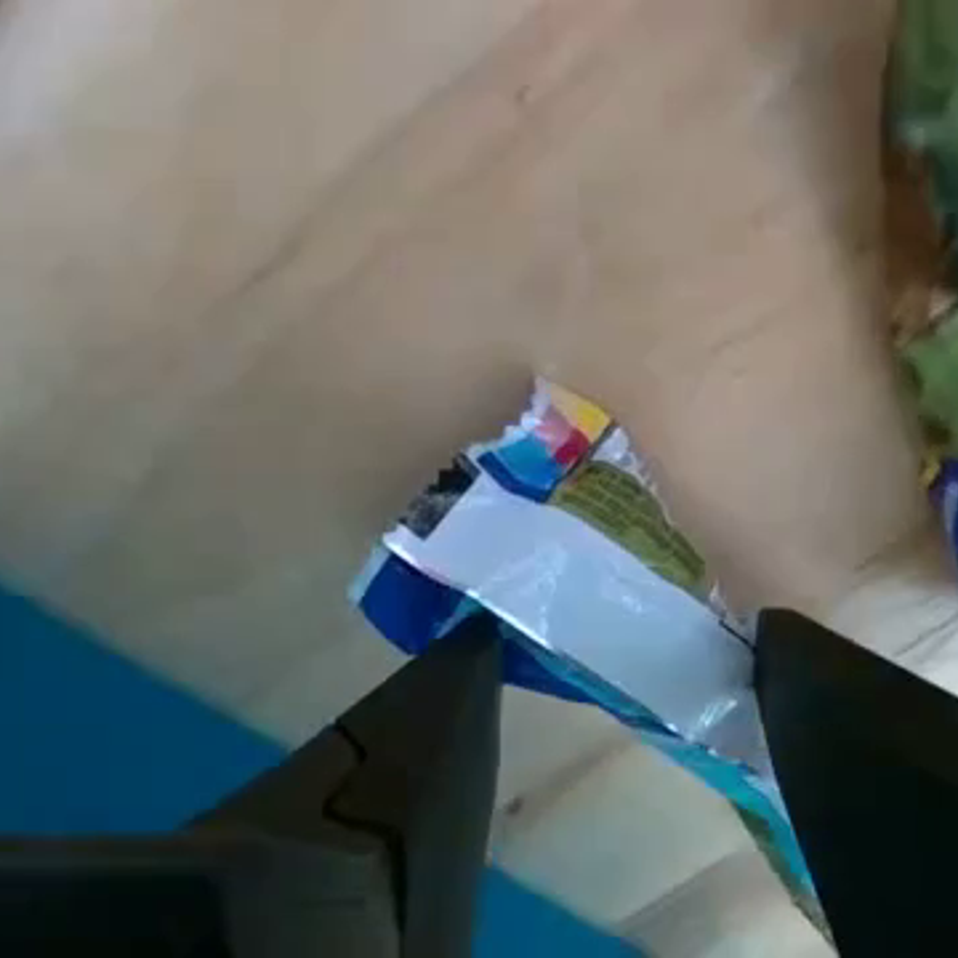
1. gripper cam: up or down to line up with the granola bar located at (562, 562)?
(1) up
(2) down
(1) up
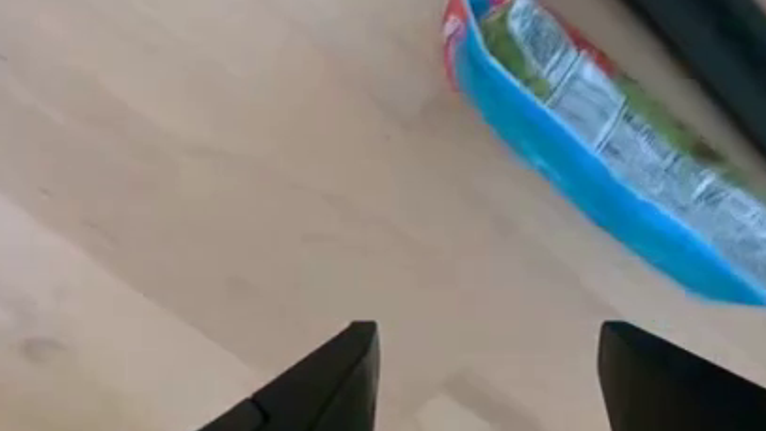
2. gripper cam: up or down to line up with the lone blue bar?
(1) up
(2) down
(1) up
